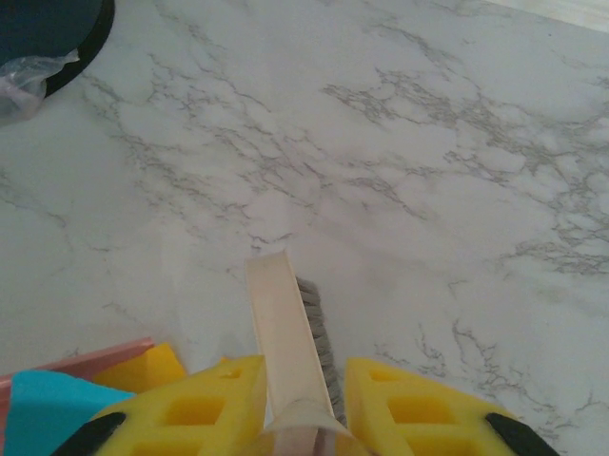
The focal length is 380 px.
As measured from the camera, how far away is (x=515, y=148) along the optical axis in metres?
0.307

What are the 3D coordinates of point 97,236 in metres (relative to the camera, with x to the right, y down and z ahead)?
(-0.144, 0.003, 0.259)

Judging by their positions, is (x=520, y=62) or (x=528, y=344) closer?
(x=528, y=344)

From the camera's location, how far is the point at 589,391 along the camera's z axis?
0.779 ft

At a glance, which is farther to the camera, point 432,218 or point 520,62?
point 520,62

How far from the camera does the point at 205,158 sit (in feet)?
0.944

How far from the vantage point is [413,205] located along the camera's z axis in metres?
0.282

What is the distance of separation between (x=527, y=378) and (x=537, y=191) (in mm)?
143

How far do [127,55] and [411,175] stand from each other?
0.263m

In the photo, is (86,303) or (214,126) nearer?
(86,303)

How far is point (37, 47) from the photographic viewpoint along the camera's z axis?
27.6cm

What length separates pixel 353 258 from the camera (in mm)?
263

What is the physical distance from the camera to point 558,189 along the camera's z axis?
0.967ft

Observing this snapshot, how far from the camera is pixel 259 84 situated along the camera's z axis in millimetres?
318

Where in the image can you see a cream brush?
[286, 332]

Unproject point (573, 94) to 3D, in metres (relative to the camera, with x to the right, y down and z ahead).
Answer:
(0.242, -0.123, 0.333)

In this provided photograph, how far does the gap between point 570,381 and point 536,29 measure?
12.75 inches

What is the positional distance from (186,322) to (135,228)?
0.078 meters
